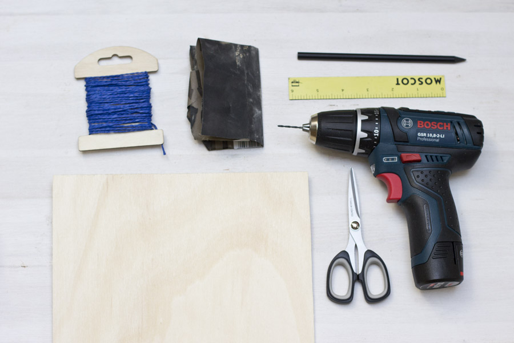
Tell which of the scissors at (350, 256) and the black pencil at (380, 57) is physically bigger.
The black pencil comes out bigger.
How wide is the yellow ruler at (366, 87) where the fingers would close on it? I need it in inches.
I'd say 0.9 inches.
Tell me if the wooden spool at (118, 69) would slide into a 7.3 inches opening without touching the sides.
Yes.
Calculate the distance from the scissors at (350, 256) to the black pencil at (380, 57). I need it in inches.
It comes to 8.4 inches.
